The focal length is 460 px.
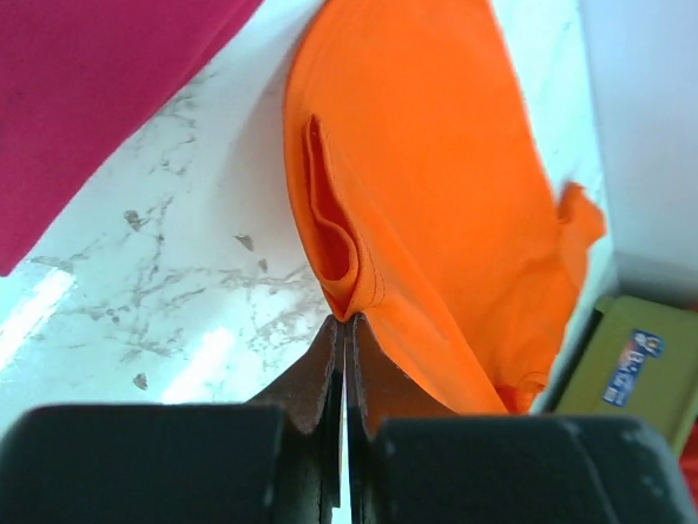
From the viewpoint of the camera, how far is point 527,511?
0.029m

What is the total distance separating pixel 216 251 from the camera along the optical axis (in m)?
0.249

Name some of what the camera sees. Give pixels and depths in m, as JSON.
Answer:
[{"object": "shirt", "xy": [438, 159], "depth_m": 0.357}]

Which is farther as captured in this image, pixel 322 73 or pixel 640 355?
pixel 640 355

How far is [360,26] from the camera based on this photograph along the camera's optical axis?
0.908ft

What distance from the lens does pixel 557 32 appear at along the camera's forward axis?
43.6cm

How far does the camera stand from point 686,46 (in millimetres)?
425

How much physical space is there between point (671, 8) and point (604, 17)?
0.056m

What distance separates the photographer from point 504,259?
1.526 ft

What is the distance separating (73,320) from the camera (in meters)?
0.208

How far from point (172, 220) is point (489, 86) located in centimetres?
27.5

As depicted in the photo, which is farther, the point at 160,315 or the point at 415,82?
the point at 415,82

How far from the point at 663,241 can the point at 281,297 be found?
24.22 inches

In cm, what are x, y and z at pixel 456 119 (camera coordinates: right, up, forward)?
(8.4, 11.1, 36.0)

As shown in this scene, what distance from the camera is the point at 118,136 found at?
0.582 feet

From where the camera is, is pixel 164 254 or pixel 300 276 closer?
pixel 164 254

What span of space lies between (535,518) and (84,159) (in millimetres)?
191

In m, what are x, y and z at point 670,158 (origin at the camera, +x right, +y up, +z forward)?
(0.375, 0.120, 0.534)
